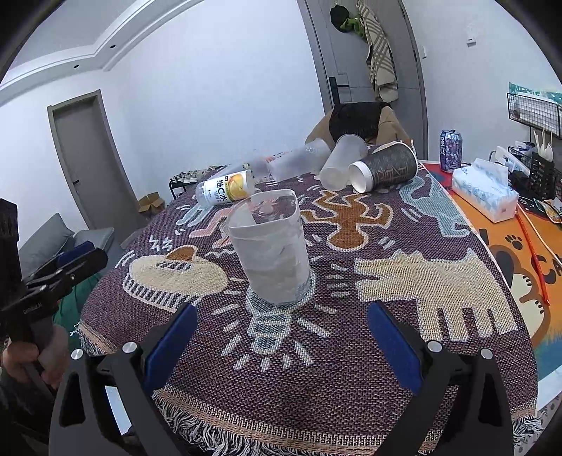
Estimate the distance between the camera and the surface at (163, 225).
17.9 in
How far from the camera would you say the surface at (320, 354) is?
6.8 in
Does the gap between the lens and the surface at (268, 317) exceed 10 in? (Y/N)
N
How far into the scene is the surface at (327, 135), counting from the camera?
41.4 in
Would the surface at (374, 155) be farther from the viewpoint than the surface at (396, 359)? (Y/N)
Y
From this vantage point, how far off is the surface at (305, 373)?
6.3 in
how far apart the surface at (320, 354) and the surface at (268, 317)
2.7 in
